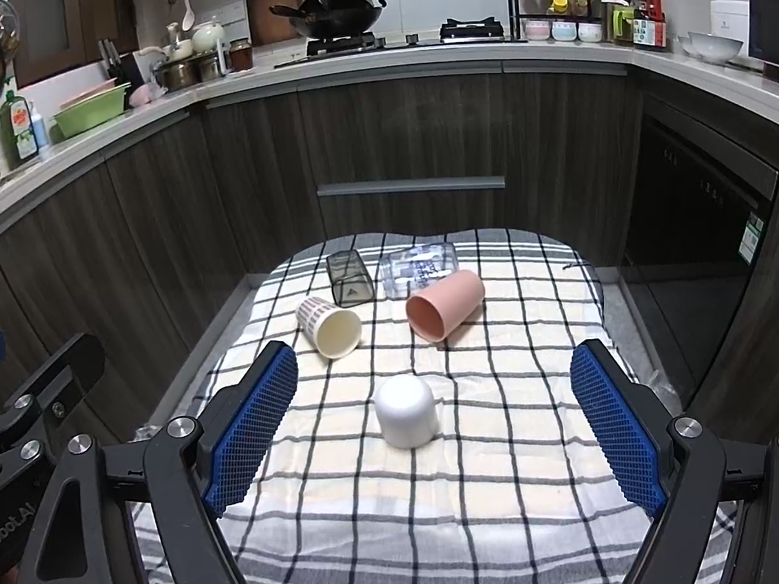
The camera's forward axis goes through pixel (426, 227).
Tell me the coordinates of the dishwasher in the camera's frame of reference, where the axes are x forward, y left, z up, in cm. (70.8, -56.3, 6.4)
